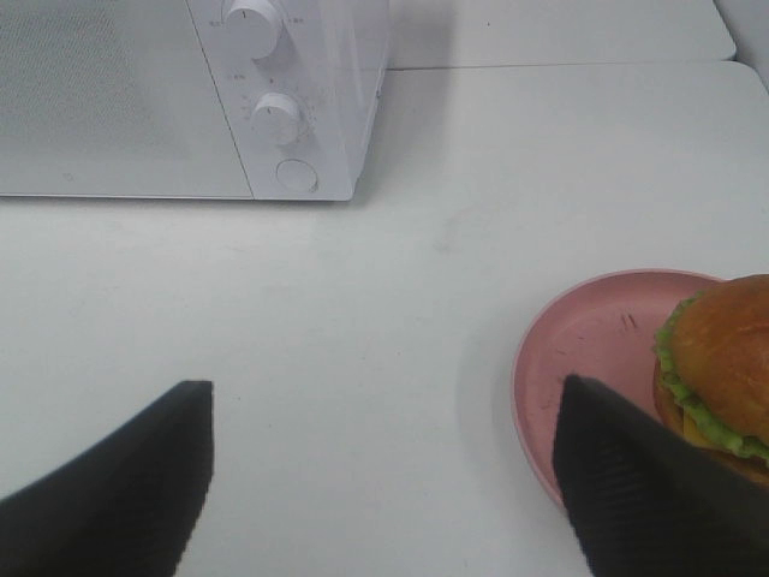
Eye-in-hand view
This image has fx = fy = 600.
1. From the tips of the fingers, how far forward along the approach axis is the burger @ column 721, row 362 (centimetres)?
about 16.7 cm
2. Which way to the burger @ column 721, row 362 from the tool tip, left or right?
right
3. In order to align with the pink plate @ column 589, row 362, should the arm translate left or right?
right
